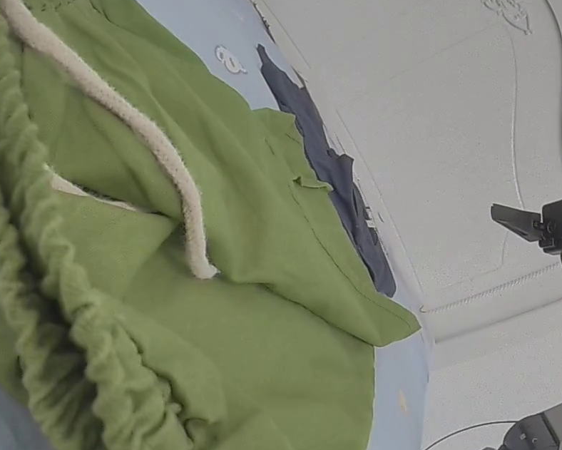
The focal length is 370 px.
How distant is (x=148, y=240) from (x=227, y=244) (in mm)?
55

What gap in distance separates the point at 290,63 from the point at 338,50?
132 mm

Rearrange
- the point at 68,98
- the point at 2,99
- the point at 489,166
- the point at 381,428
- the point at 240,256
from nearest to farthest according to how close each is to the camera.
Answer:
the point at 2,99, the point at 68,98, the point at 240,256, the point at 381,428, the point at 489,166

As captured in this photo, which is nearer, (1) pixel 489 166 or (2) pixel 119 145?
(2) pixel 119 145

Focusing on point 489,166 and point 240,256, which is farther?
point 489,166

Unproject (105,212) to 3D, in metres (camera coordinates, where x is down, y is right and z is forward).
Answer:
(-0.006, -0.056, 0.113)

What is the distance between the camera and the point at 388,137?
93.3cm

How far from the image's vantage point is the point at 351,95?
38.01 inches

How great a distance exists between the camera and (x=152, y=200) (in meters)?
0.129

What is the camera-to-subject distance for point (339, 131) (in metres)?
0.978

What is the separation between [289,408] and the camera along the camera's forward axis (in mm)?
192

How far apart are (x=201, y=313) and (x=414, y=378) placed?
57.3 cm

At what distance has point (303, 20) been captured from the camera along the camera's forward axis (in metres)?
1.014

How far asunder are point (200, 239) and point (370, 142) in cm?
86.0

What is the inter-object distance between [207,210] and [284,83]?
0.553 m

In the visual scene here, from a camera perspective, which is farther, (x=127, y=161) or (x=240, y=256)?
(x=240, y=256)

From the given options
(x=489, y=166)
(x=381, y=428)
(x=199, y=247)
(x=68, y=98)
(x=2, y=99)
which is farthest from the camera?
(x=489, y=166)

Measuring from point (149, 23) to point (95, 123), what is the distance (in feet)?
0.521

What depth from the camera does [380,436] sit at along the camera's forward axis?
35.3 cm

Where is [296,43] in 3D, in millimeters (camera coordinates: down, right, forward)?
(-493, 59, 1022)

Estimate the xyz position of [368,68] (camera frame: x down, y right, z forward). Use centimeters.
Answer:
(-39.0, 22.5, 94.8)

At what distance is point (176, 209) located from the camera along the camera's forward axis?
5.48 inches

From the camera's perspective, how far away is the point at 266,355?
0.197 m
